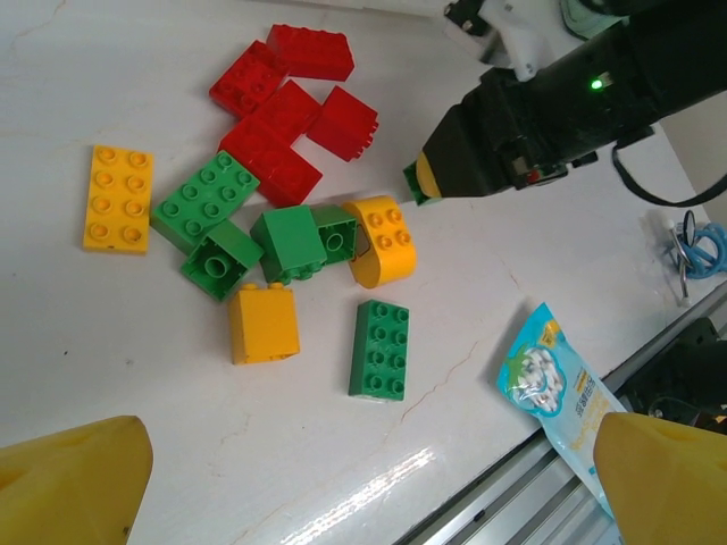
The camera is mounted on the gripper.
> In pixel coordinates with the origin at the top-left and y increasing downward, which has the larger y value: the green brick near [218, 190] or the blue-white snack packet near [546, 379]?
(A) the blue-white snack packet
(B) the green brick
A
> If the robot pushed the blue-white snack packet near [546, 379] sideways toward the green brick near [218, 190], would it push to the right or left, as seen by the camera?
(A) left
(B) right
A
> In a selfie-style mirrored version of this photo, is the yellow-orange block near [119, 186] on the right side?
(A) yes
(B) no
A
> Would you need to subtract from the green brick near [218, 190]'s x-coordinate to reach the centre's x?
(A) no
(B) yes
A
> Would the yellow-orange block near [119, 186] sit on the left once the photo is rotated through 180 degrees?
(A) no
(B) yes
A
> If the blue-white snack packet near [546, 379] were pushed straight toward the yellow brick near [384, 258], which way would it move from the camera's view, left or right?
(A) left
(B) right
A
